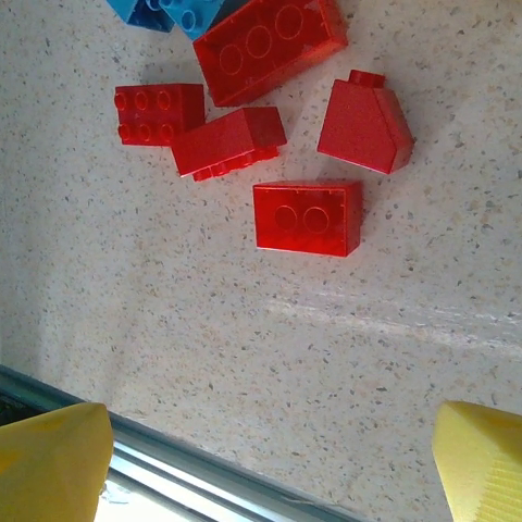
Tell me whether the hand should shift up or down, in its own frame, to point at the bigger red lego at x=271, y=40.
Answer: In gripper coordinates, the vertical direction toward the bigger red lego at x=271, y=40 is up.
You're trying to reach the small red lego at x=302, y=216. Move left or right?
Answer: For the small red lego at x=302, y=216, it's right.
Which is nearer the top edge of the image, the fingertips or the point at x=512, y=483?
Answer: The fingertips are nearer the top of the image than the point at x=512, y=483.
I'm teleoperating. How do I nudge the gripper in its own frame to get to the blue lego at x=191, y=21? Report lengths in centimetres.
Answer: Go 3.6 cm left, 8.7 cm up and 16.1 cm forward.
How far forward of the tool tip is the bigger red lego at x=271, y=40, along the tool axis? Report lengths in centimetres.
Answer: 13.6 cm from the fingertips.
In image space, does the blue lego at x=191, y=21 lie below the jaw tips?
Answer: No.
